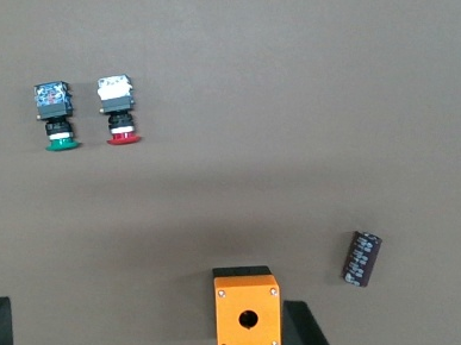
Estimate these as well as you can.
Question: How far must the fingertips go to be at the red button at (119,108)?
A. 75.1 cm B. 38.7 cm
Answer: B. 38.7 cm

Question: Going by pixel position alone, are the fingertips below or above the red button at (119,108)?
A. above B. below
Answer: B. below

